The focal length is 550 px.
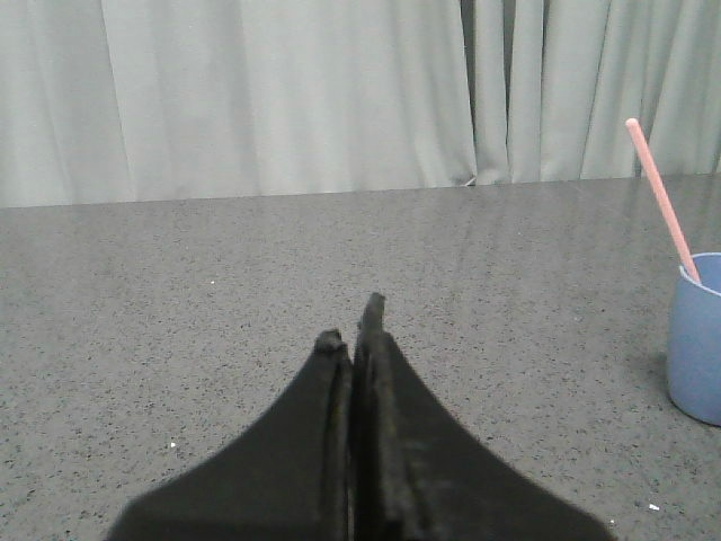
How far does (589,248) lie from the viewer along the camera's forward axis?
66.4 centimetres

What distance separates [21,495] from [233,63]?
590 millimetres

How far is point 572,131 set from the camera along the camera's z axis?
874 mm

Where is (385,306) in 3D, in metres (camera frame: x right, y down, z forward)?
(0.024, 0.060, 0.545)

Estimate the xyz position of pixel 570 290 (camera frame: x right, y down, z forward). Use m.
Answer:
(0.216, 0.046, 0.573)

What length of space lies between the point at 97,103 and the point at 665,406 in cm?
74.9

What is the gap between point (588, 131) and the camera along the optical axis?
0.878 m

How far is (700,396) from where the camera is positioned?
0.386m

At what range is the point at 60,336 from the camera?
503 millimetres

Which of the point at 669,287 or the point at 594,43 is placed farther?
the point at 594,43

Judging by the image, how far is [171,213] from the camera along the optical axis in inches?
30.71

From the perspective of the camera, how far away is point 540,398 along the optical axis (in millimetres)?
421

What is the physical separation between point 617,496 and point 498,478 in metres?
0.329

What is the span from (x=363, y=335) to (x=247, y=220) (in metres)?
0.659

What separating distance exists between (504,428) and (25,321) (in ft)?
1.452

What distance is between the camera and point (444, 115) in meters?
0.836

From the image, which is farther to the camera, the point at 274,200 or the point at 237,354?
the point at 274,200

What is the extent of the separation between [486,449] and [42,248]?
72.6 centimetres

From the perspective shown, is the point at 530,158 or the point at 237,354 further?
the point at 530,158

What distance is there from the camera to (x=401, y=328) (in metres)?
0.508

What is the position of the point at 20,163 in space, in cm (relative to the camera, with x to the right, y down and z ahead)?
(-48.1, -11.5, 78.7)

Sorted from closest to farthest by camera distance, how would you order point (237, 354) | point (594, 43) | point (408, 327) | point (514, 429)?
1. point (514, 429)
2. point (237, 354)
3. point (408, 327)
4. point (594, 43)

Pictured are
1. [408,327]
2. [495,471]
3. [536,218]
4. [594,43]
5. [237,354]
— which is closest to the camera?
[495,471]
